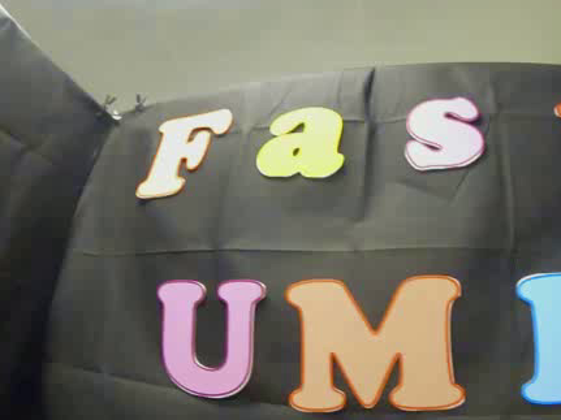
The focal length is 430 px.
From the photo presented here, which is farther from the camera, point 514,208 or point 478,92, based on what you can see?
point 478,92

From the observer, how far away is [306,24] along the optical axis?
2.105 metres

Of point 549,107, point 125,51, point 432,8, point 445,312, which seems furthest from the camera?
point 125,51

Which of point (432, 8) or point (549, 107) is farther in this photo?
point (432, 8)

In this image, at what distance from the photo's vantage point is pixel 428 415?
683mm

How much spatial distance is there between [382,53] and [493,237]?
1774mm

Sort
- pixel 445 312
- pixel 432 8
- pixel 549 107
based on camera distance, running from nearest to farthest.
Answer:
pixel 445 312 < pixel 549 107 < pixel 432 8

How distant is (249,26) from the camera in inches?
84.42

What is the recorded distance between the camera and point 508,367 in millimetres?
676

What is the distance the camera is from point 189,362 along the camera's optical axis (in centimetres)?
92.9

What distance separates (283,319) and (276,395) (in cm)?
18.6

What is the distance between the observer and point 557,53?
1.967m

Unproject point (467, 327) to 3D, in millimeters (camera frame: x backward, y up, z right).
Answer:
(-747, -251, 363)

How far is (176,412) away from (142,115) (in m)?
1.141

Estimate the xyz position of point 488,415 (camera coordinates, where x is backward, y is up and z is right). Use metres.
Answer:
(-0.640, -0.427, 0.379)

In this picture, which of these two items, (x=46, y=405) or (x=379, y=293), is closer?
(x=379, y=293)

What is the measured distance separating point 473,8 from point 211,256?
1866 millimetres

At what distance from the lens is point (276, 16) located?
2.062 meters

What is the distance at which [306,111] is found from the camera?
121.1 centimetres

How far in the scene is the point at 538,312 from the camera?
0.708 metres

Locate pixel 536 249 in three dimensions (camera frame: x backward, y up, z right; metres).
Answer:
(-0.780, -0.072, 0.530)

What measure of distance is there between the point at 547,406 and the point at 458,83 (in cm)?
96.0

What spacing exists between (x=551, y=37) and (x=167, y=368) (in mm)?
2480
